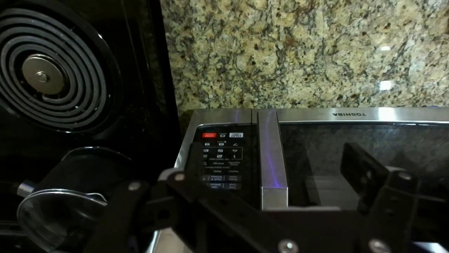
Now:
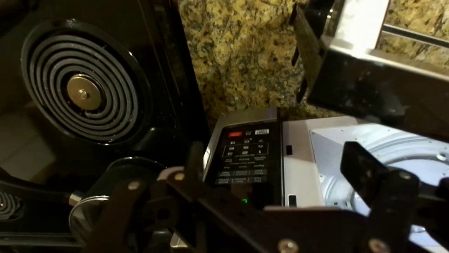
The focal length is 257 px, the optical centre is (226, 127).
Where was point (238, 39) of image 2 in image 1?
[219, 38]
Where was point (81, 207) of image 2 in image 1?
[32, 199]
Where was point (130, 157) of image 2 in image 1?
[91, 147]
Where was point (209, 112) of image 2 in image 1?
[181, 107]
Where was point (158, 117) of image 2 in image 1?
[127, 108]
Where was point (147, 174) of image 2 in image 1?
[111, 166]
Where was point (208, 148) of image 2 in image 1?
[182, 147]
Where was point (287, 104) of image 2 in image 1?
[260, 107]
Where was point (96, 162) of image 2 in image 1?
[52, 149]
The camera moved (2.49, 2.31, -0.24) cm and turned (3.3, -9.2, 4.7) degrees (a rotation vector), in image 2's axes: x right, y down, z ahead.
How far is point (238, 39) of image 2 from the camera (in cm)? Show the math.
Match in image 1: (219, 38)
Lens distortion: small
Without the rotation = (219, 38) rotated by (-3.3, 9.2, -4.7) degrees = (254, 53)
Shift in x = 254 - 238 = 16 px
Pixels from centre = 254 - 226 = 28 px
Depth = (focal length × move right - pixels from centre × move ahead) / shift = (257 × 2.49 - 28 × (-0.24)) / 16 = (639.93 - (-6.72)) / 16 = 646.65 / 16 = 40.4 cm
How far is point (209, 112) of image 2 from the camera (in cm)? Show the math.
Match in image 1: (181, 107)
Lens distortion: small
Without the rotation = (181, 107) rotated by (-3.3, 9.2, -4.7) degrees = (222, 124)
Shift in x = 222 - 209 = 13 px
Pixels from centre = 222 - 226 = -4 px
Depth = (focal length × move right - pixels from centre × move ahead) / shift = (257 × 2.49 - (-4) × (-0.24)) / 13 = (639.93 - 0.96) / 13 = 638.97 / 13 = 49.2 cm
